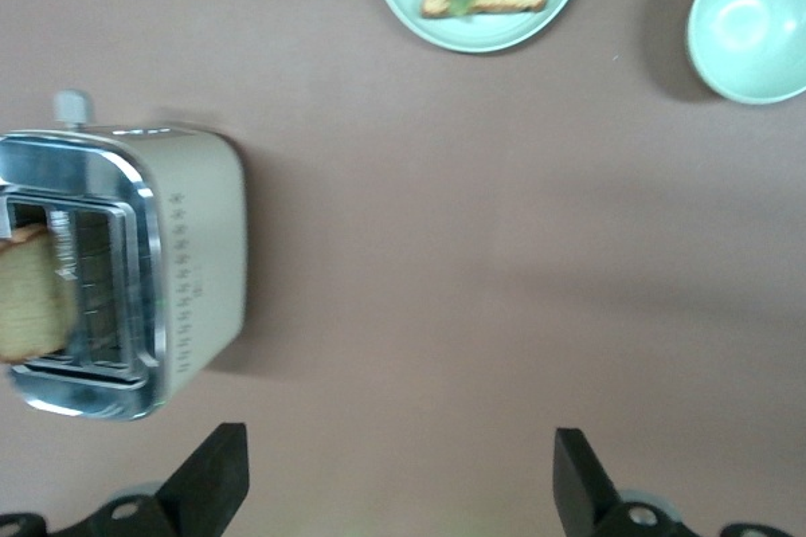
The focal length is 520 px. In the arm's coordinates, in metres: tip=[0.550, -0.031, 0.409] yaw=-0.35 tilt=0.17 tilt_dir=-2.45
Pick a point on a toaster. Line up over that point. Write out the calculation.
Toaster: pixel (139, 203)
Spot straight below the gripper: (457, 227)
Error right in the image ≈ -0.241 m
Error up in the image ≈ 0.050 m
Image right, in the arm's axes = (cos(yaw), sin(yaw)) = (cos(-0.35), sin(-0.35)) = (0.939, -0.343)
Image up, in the arm's axes = (-sin(yaw), cos(yaw)) = (0.343, 0.939)
Move = error right · image right + error up · image up = -0.241 · (0.939, -0.343) + 0.050 · (0.343, 0.939) = (-0.209, 0.130) m
New position = tip + move = (0.550, -0.031) + (-0.209, 0.130) = (0.341, 0.099) m
Length of the move = √((-0.209)² + 0.130²) = 0.246 m
Lined up to begin with (within 0.02 m)? 0.246 ≥ 0.02, so no
